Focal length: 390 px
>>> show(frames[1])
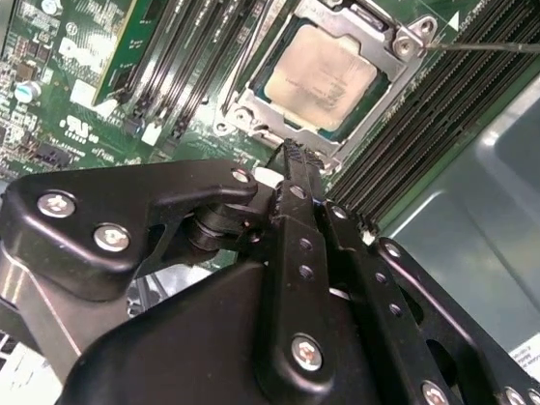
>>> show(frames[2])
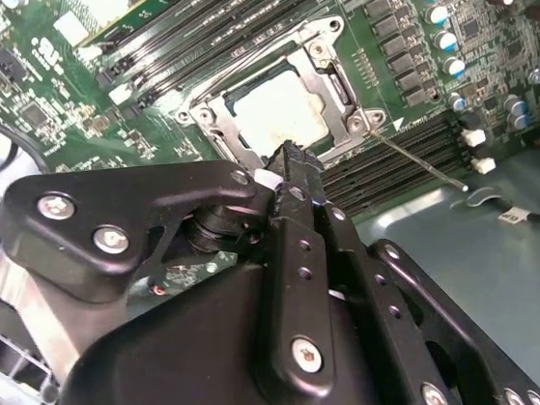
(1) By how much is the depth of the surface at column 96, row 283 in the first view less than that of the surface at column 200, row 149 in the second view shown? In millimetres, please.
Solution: 161 mm
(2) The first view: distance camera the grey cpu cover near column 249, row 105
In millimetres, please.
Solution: 188 mm
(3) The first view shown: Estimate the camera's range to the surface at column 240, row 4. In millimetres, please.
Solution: 165 mm
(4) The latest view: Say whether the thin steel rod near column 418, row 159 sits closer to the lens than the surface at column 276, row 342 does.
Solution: No
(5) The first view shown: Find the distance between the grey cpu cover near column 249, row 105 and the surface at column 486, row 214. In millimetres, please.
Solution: 124 mm
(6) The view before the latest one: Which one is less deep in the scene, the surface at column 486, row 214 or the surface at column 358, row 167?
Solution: The surface at column 486, row 214
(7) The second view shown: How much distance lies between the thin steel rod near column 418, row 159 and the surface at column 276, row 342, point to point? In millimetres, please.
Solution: 189 mm
